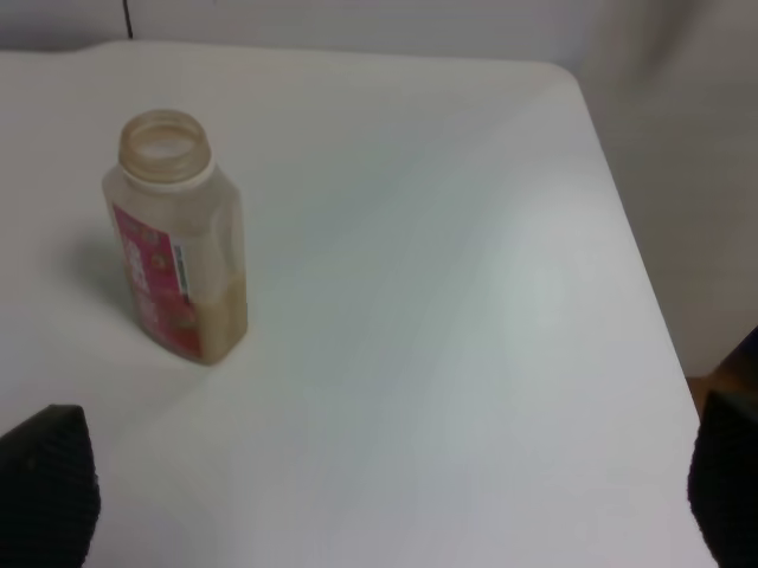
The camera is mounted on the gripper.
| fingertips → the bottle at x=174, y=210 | 23.6 centimetres |
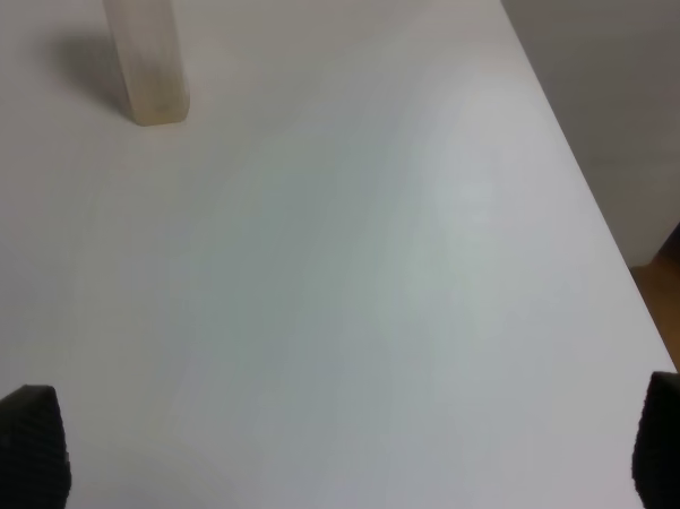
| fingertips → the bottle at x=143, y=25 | 39.2 centimetres |
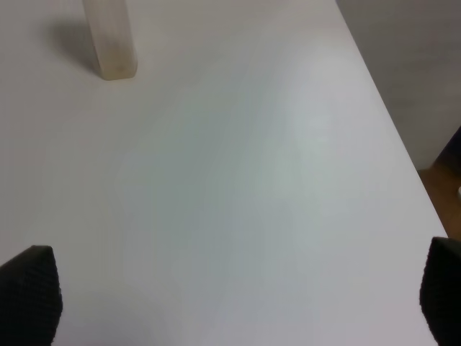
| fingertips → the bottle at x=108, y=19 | 39.4 centimetres |
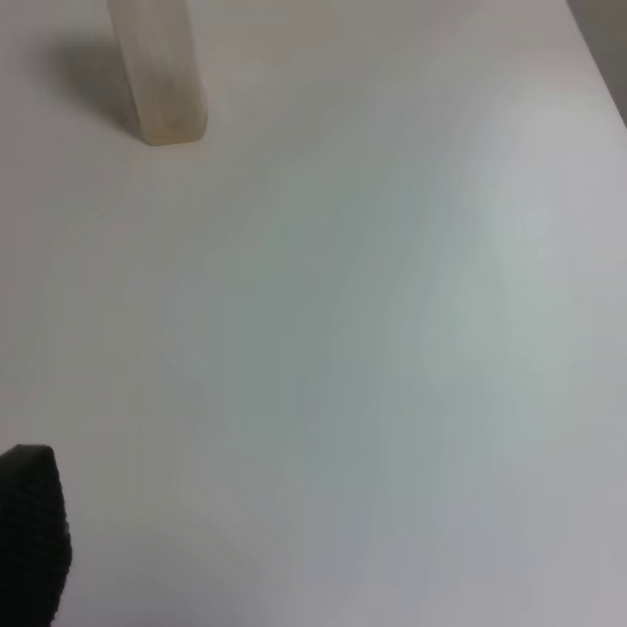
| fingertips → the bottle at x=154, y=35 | 39.4 centimetres |
